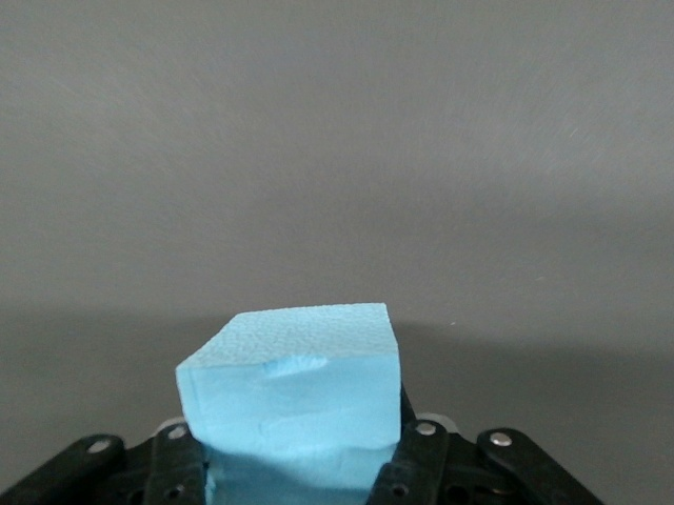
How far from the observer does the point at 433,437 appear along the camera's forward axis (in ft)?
0.363

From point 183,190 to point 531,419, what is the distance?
23.7cm

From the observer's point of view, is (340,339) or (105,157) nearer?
(340,339)

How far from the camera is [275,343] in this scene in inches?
5.33

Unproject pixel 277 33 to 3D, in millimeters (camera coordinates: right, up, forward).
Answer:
(-34, 122, 220)

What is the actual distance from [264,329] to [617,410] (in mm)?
216

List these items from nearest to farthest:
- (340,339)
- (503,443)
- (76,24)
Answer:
(503,443), (340,339), (76,24)

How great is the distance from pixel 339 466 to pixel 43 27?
263mm

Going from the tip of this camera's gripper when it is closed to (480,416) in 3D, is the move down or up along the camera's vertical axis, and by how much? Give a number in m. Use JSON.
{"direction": "down", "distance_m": 0.030}

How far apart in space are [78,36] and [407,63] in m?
0.178

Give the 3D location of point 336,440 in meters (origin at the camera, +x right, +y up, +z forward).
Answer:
(-0.001, -0.053, 0.118)

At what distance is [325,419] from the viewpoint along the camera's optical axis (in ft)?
0.384

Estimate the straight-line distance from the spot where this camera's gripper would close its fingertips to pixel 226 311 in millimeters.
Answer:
90

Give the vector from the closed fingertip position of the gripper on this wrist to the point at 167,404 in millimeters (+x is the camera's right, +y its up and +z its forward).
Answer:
(-88, -22, 67)

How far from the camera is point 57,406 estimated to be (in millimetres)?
229

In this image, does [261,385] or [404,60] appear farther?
[404,60]

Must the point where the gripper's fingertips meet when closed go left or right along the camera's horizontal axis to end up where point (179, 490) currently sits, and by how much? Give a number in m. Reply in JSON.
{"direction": "left", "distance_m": 0.023}

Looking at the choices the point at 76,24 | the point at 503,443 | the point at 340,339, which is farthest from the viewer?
the point at 76,24

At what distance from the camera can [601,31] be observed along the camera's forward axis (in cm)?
22.2

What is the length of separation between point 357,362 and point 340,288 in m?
0.116

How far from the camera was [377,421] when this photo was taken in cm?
11.7

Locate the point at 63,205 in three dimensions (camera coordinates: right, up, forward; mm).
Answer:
(-153, 28, 224)

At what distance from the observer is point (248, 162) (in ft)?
0.736

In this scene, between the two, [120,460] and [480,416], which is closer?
[120,460]

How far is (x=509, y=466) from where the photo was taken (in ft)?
0.320

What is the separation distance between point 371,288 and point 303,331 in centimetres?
8.6

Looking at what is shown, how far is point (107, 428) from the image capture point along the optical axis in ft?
0.757
